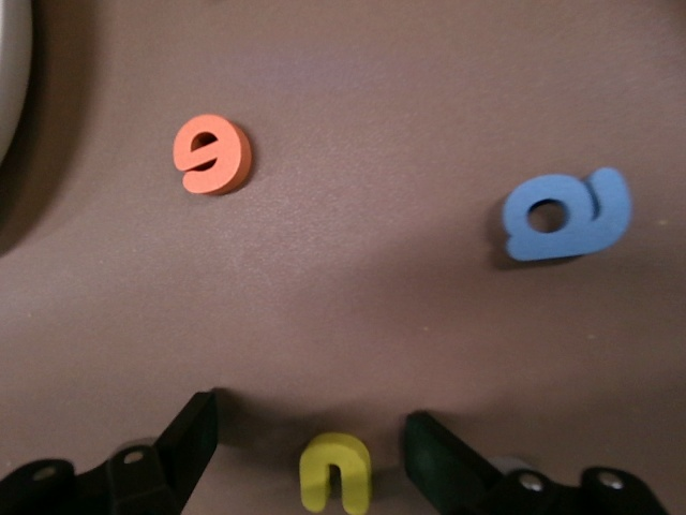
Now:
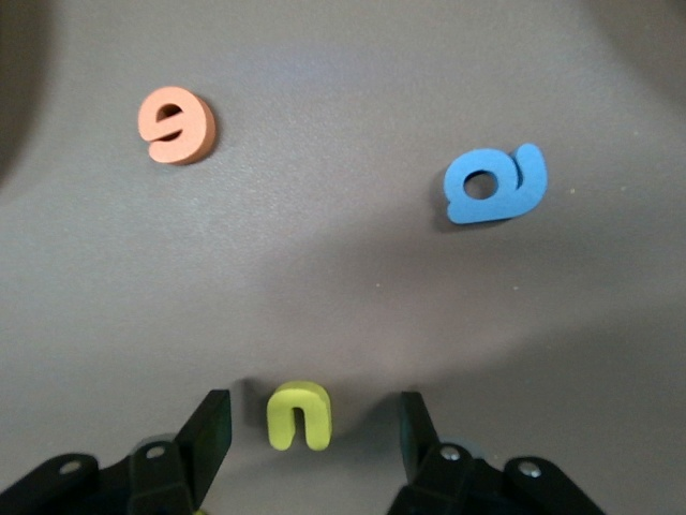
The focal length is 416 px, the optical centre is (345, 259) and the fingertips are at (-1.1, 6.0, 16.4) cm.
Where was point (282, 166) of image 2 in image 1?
[321, 196]
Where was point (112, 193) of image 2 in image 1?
[146, 225]
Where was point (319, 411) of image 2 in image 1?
[358, 470]
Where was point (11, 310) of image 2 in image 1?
[47, 342]
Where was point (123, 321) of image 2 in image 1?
[153, 358]
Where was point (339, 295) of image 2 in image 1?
[381, 338]
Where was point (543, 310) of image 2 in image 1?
[627, 364]
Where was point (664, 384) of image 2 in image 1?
out of view
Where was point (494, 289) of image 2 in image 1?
[565, 337]
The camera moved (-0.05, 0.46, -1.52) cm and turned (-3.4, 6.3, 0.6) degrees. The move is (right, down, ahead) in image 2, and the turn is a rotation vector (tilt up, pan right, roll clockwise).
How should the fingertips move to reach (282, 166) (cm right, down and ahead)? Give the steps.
In image 1: (321, 196)
Lens distortion: small
With the camera's turn undone = (321, 196) rotated by (3.4, -6.3, -0.6) degrees = (273, 170)
Parallax in x = 273 − 282 = -9 px, too small to triangulate
Estimated depth ≈ 15.2 cm
Right of the camera = (x − centre x) × depth ÷ focal length = (282 − 345) × 15.2 ÷ 416 = -2.3 cm
Down from the camera = (y − centre y) × depth ÷ focal length = (166 − 259) × 15.2 ÷ 416 = -3.4 cm
Offset = (right, down, depth) − fingertips = (-2.3, -3.4, 15.2) − (-1.1, 6.0, 16.4) = (-1.2, -9.4, -1.2) cm
Between the fingers? no
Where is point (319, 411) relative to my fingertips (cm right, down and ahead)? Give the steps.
In image 1: (358, 470)
Lens distortion: small
With the camera's turn undone = (358, 470) rotated by (3.4, -6.3, -0.6) degrees = (314, 440)
Parallax in y = 440 − 411 = 29 px
Pixels from centre = 440 − 259 = 181 px
Depth = (focal length × move down − pixels from centre × move ahead) ÷ parallax = (416 × 0.46 − 181 × (-1.52)) ÷ 29 = (191.36 − (-275.12)) ÷ 29 = 466.48 ÷ 29 = 16.1 cm
Right of the camera = (x − centre x) × depth ÷ focal length = (319 − 345) × 16.1 ÷ 416 = -1.0 cm
Down from the camera = (y − centre y) × depth ÷ focal length = (411 − 259) × 16.1 ÷ 416 = 5.9 cm
Offset = (right, down, depth) − fingertips = (-1.0, 5.9, 16.1) − (-1.1, 6.0, 16.4) = (0.1, -0.1, -0.3) cm
Between the fingers? yes
